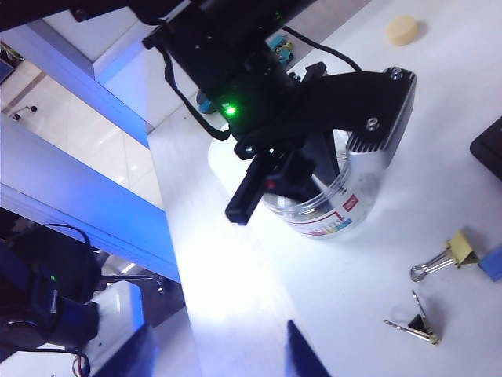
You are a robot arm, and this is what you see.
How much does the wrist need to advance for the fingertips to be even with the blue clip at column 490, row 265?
0.123 m.
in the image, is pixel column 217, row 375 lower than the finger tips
Yes.
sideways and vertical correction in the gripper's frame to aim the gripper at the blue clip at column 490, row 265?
Right by 0.167 m, then down by 0.092 m.
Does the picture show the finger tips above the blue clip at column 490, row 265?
No.
